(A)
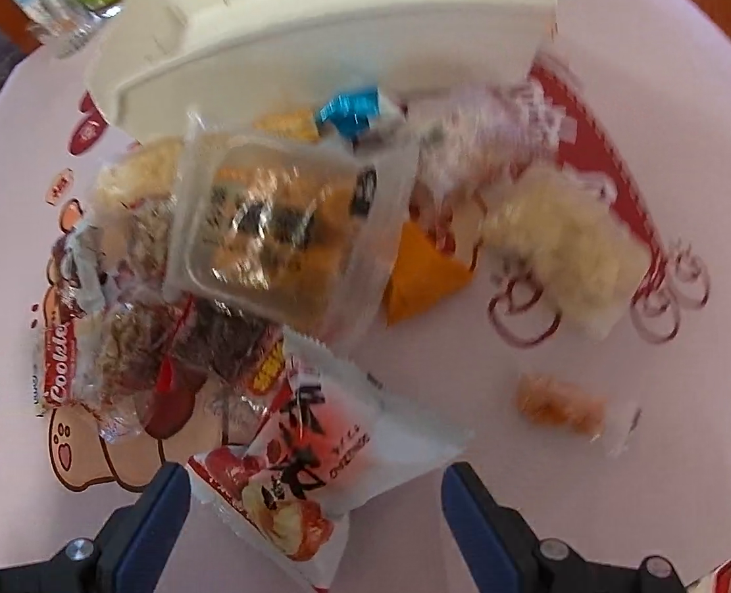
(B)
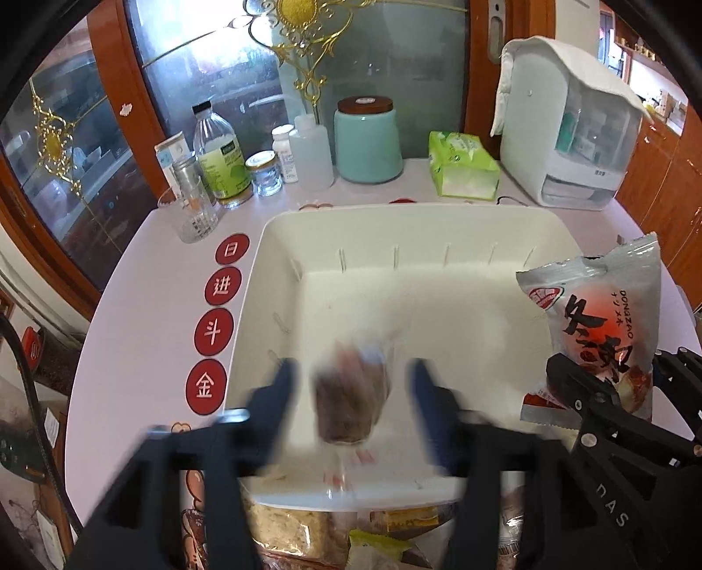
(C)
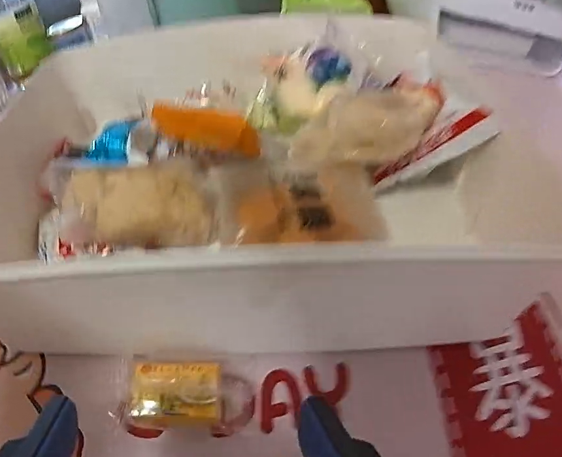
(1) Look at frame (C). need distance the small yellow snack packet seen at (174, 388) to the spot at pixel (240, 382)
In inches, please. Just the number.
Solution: 1.4
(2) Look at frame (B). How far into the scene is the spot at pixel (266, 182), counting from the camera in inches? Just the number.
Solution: 16.5
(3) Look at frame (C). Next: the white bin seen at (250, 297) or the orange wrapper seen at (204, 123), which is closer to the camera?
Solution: white bin
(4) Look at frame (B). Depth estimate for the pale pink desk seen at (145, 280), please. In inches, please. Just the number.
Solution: 13.9
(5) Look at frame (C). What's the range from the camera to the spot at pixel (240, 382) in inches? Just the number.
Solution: 7.3
